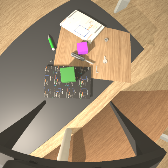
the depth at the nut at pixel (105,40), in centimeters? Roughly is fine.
47 centimeters
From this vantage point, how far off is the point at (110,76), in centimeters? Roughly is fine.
47 centimeters
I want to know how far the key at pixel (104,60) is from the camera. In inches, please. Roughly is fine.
18 inches
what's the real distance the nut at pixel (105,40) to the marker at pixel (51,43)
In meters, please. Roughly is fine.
0.27 meters
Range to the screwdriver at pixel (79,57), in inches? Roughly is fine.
17 inches
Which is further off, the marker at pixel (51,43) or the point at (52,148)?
the point at (52,148)
